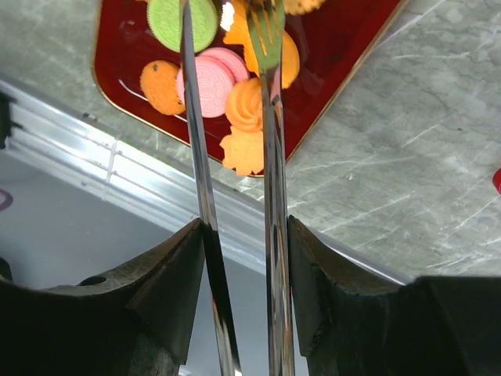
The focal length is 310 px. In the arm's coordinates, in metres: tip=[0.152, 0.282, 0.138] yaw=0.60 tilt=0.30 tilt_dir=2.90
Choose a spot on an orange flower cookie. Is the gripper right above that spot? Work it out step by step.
Orange flower cookie: pixel (244, 153)
Spot straight below the gripper: (245, 224)
Error right in the picture: about -0.027 m
Error up in the picture: about -0.026 m (measured in the arm's xy plane; from this camera angle, the point appears above the landing spot)
Picture right, in the arm's axes = (cos(yaw), sin(yaw)) = (cos(0.60), sin(0.60)) = (0.825, 0.565)
Picture up, in the arm's axes = (-sin(yaw), cos(yaw)) = (-0.565, 0.825)
Move = error right * picture right + error up * picture up = -0.027 * (0.825, 0.565) + (-0.026) * (-0.565, 0.825) = (-0.008, -0.037) m
Goal = tip + move = (0.152, 0.282) + (-0.008, -0.037) = (0.144, 0.245) m
Distance to move = sqrt((-0.008)^2 + (-0.037)^2) = 0.038 m
Lined up (within 0.02 m)? 0.038 >= 0.02, so no
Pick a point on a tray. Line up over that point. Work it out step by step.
Tray: pixel (334, 37)
Spot straight below the gripper: (245, 224)
Error right in the picture: about 0.032 m
Error up in the picture: about 0.061 m
Picture right, in the arm's axes = (cos(yaw), sin(yaw)) = (cos(0.60), sin(0.60)) = (0.825, 0.565)
Picture up, in the arm's axes = (-sin(yaw), cos(yaw)) = (-0.565, 0.825)
Move = error right * picture right + error up * picture up = 0.032 * (0.825, 0.565) + 0.061 * (-0.565, 0.825) = (-0.008, 0.068) m
Goal = tip + move = (0.152, 0.282) + (-0.008, 0.068) = (0.144, 0.350) m
Distance to move = sqrt((-0.008)^2 + 0.068^2) = 0.068 m
Already lined up (within 0.02 m)? 0.068 >= 0.02, so no
